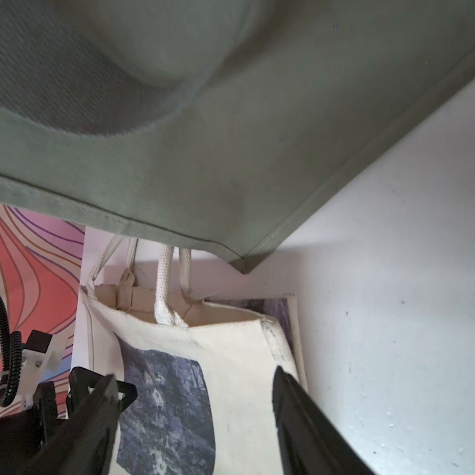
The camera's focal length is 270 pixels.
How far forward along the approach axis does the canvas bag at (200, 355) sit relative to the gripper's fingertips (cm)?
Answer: 12.2 centimeters
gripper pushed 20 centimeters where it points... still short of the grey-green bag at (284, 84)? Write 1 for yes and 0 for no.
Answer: 0
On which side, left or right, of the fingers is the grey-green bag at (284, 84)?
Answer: right
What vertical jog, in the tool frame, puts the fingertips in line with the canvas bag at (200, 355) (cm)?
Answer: down 12.4 centimeters
